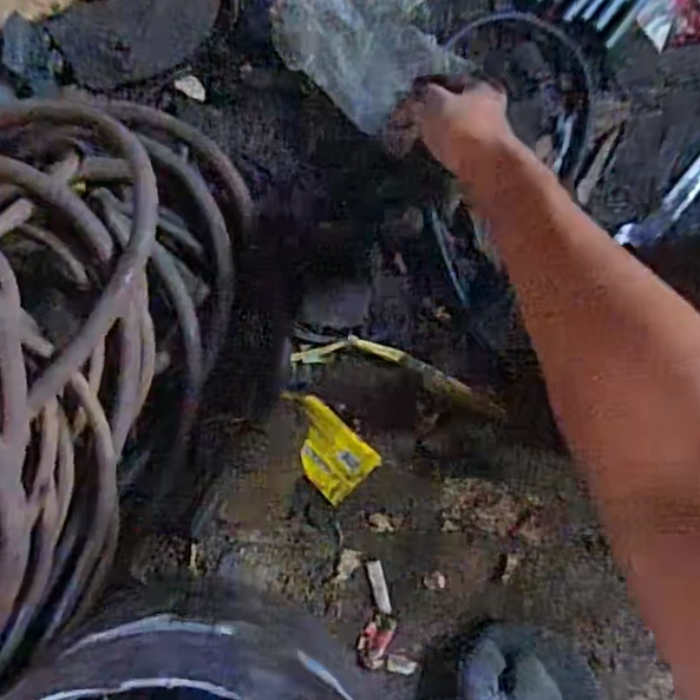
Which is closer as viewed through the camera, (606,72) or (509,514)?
(509,514)

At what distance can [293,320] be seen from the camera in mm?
571

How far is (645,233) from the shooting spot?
652 millimetres

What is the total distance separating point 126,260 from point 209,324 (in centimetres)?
10.9

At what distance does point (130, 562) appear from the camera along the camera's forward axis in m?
0.509

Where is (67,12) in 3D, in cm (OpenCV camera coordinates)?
(-25.0, -29.8, 61.4)

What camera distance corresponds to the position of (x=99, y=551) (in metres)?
0.473

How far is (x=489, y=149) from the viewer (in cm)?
42.8

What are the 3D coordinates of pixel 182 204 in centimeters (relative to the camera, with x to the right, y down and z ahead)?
(-13.8, -11.9, 56.8)

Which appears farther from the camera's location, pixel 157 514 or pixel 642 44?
pixel 642 44

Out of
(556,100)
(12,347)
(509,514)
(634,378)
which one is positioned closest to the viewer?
(634,378)

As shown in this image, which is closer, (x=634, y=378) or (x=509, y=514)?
(x=634, y=378)

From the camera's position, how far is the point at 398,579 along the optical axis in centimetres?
57.2

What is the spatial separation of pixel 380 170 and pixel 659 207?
26.6cm

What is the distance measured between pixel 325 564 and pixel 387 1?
46.2cm

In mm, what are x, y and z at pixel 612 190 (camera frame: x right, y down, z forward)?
(243, -148, 660)

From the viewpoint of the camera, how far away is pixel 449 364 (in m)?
0.609

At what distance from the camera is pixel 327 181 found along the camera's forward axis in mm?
624

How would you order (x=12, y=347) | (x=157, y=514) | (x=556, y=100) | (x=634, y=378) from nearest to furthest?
(x=634, y=378) < (x=12, y=347) < (x=157, y=514) < (x=556, y=100)

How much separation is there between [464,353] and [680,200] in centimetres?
25.9

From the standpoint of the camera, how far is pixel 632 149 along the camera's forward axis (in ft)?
2.203

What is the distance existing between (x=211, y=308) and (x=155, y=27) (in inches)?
11.03

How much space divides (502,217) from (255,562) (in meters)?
0.332
